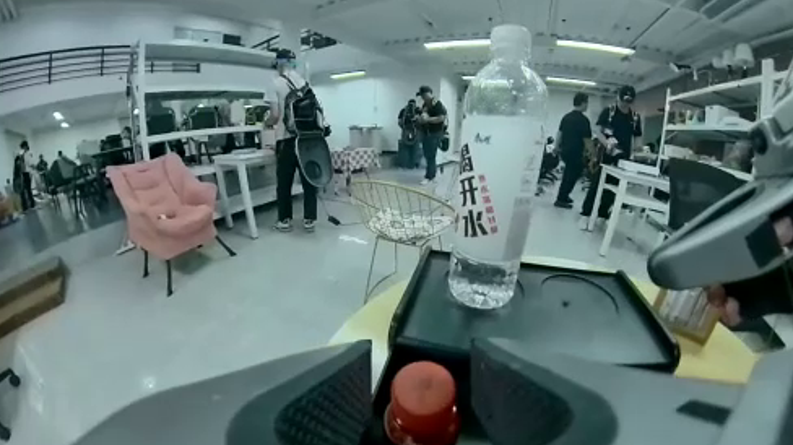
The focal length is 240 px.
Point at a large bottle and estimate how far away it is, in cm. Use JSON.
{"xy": [504, 106], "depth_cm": 14.9}
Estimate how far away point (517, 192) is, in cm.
16.5
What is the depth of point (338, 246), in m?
2.06
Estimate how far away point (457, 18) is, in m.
3.35
